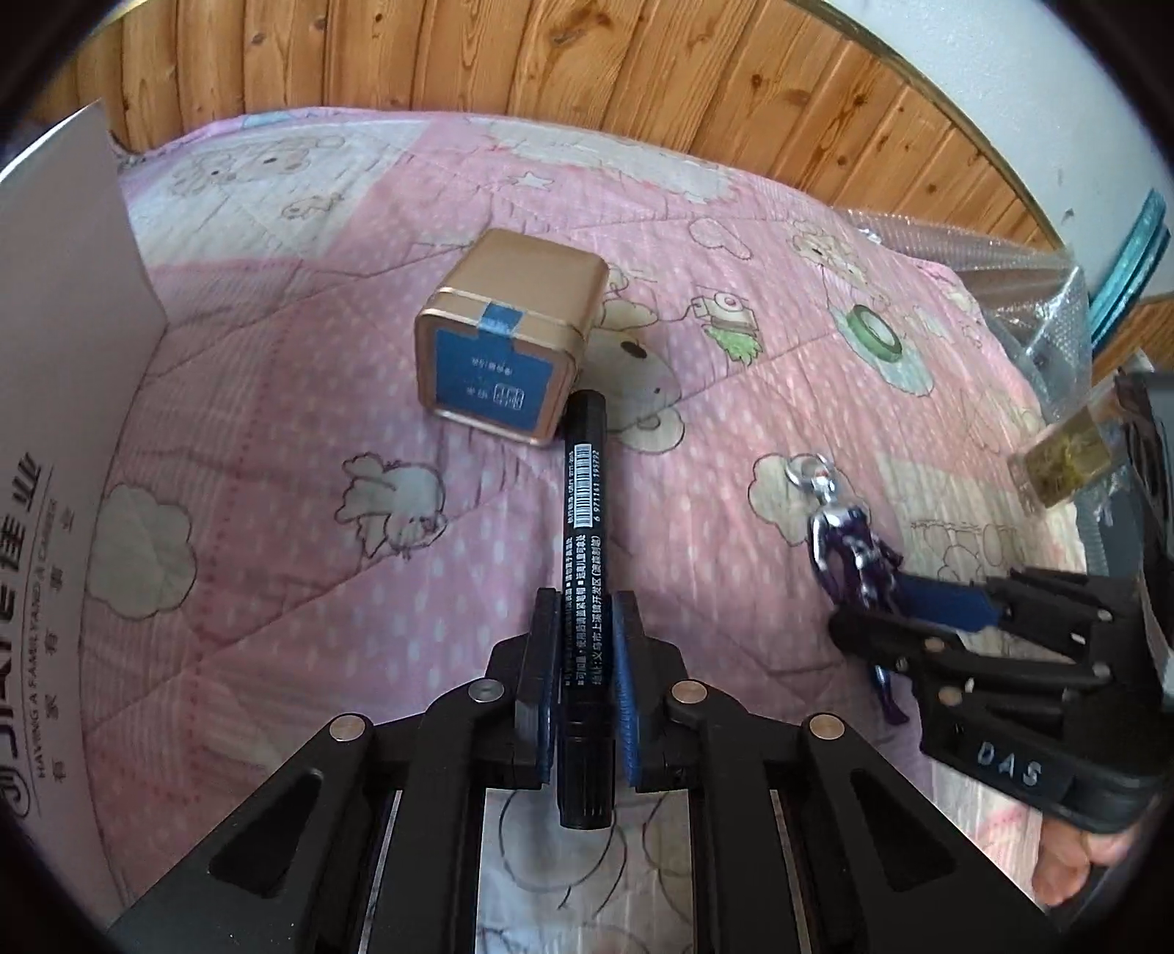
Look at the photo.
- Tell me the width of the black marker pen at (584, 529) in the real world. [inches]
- 0.5 in
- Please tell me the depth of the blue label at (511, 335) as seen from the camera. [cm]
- 11.5 cm
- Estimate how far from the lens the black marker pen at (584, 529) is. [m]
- 0.130 m
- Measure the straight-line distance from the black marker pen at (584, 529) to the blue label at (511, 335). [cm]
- 5.8 cm
